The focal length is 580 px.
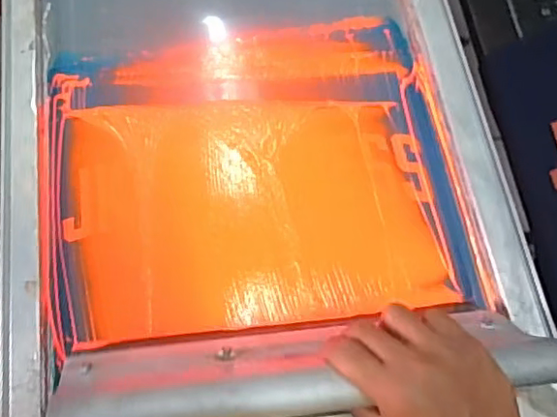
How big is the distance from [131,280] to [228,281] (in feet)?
0.294

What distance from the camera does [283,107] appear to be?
60.2 cm

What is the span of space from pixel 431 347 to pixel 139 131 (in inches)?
13.51

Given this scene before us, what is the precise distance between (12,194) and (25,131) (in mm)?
67

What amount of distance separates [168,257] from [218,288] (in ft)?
0.180

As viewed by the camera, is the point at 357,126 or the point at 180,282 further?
the point at 357,126

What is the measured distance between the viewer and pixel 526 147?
637 millimetres

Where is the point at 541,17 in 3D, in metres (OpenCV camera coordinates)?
(0.280, -0.210, 0.678)

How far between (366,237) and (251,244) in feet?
0.352

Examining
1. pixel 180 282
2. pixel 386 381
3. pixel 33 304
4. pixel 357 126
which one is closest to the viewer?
pixel 386 381

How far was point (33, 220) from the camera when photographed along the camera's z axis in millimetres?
510

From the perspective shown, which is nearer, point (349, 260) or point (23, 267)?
point (23, 267)

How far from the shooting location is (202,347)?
0.448 meters

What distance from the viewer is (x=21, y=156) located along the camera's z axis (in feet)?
1.723

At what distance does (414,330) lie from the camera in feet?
1.319

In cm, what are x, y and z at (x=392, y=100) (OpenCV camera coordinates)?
(11.1, -11.2, 61.4)

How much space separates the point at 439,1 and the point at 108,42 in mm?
347

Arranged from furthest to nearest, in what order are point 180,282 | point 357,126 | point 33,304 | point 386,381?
point 357,126
point 180,282
point 33,304
point 386,381

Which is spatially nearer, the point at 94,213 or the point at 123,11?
the point at 94,213

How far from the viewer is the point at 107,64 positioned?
0.597 meters

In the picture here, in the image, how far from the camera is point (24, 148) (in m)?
0.529

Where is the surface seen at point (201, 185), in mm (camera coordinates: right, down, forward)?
(-79, -23, 568)

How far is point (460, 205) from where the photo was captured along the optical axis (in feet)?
1.913
